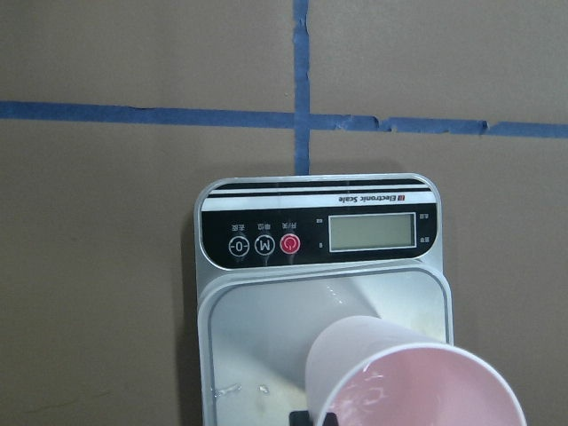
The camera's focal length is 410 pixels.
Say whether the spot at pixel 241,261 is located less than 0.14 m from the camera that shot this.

No.

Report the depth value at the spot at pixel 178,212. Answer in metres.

0.246 m.

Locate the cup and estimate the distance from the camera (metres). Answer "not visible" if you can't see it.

417,382, 0.214 m

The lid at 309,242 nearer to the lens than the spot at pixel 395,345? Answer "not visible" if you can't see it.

not visible

